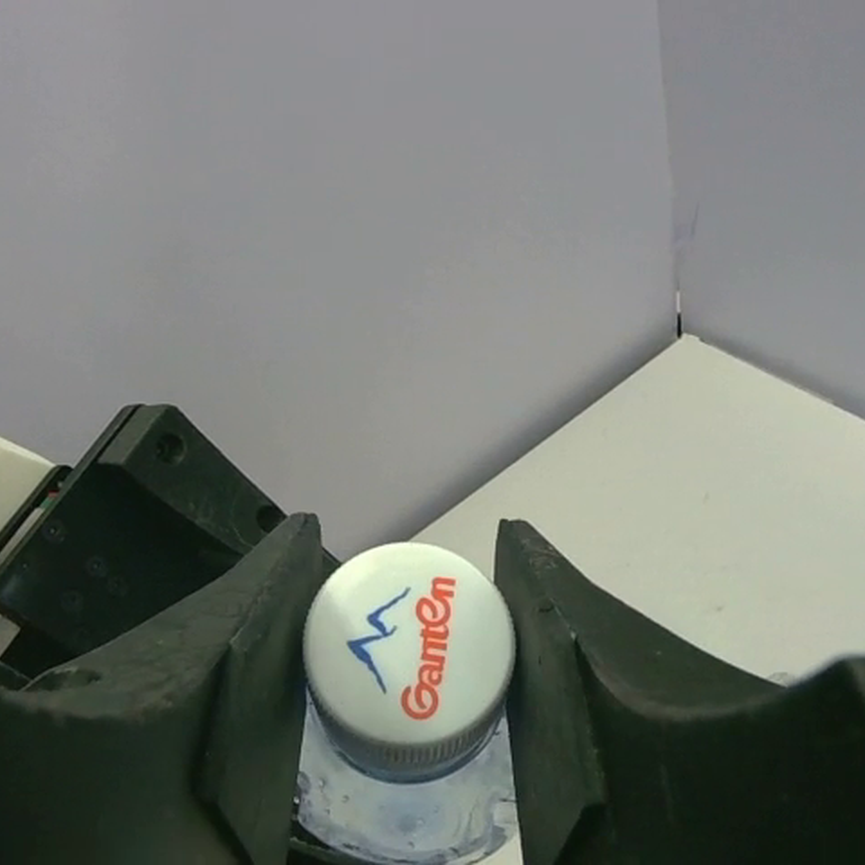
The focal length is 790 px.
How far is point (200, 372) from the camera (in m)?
0.640
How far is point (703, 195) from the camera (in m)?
0.841
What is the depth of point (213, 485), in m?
0.202
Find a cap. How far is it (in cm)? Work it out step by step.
Position in the image: (408, 622)
Opposite edges: (379, 773), (432, 547)
Apparent size = √((432 − 379)² + (773 − 547)²) = 232 px
True size ≈ 3.2 cm
Distance = focal length × true size ÷ apparent size = 790 × 3.2 ÷ 232 = 10.9 cm
